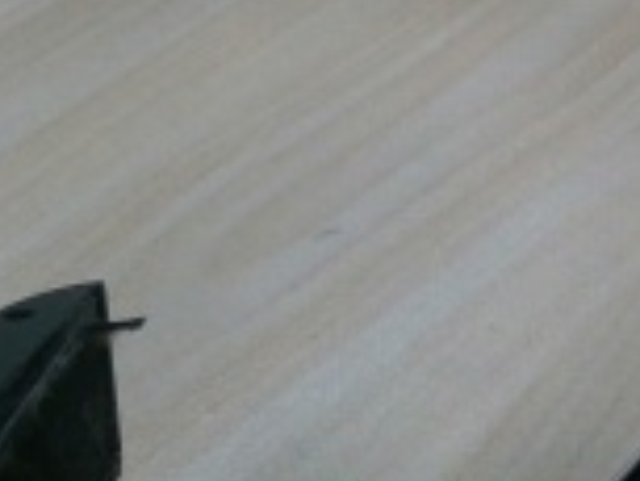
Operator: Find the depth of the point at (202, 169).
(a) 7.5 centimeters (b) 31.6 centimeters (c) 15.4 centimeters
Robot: (c)
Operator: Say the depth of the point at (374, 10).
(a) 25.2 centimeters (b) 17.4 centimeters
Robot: (b)
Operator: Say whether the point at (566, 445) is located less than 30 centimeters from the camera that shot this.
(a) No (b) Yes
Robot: (b)
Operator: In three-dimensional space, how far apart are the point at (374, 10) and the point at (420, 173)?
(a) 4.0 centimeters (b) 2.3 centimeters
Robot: (a)
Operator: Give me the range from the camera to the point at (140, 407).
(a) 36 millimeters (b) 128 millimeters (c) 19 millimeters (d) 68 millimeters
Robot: (b)
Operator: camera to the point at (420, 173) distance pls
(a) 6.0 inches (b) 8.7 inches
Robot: (a)
